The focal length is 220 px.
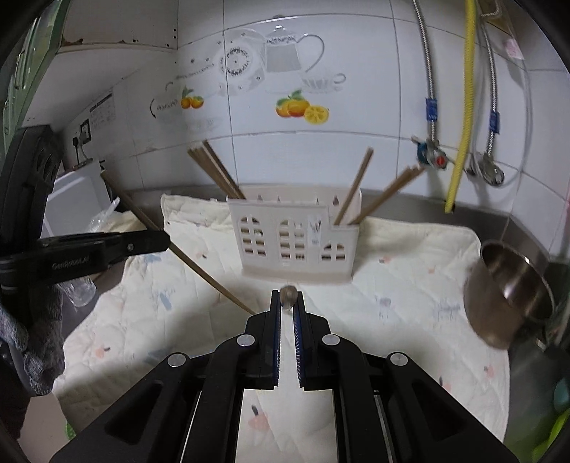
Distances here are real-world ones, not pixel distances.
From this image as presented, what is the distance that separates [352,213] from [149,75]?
58.0 cm

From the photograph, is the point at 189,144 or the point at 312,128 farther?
the point at 189,144

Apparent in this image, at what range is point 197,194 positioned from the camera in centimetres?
48.7

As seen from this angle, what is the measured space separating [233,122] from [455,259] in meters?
0.537

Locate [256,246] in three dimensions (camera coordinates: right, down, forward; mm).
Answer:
(-45, 24, 347)

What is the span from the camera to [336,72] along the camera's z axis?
0.315 metres

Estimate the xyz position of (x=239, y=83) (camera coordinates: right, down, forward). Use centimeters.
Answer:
(-8.9, -29.6, 36.5)

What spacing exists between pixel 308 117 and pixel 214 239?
324mm

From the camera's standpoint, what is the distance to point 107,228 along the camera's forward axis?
0.463 m

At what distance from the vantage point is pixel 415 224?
38.5cm

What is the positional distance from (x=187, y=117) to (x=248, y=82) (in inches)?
6.62

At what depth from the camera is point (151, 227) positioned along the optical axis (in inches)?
6.40

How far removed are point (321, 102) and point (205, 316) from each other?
16.21 inches

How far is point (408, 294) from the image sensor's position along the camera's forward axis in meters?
0.312

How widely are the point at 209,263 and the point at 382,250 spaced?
13.40 inches

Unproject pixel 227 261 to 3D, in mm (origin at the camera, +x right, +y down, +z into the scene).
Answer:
(-113, 57, 423)

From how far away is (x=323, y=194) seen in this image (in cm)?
34.4

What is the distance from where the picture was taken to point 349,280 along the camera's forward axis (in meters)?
0.355

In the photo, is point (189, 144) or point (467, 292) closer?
point (467, 292)

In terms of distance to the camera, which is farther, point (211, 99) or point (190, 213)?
point (190, 213)

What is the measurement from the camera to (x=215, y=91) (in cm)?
38.2

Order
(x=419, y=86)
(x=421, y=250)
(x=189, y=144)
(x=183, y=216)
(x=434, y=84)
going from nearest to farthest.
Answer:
1. (x=434, y=84)
2. (x=419, y=86)
3. (x=421, y=250)
4. (x=189, y=144)
5. (x=183, y=216)

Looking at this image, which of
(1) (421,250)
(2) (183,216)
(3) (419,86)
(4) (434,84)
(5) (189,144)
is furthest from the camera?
(2) (183,216)
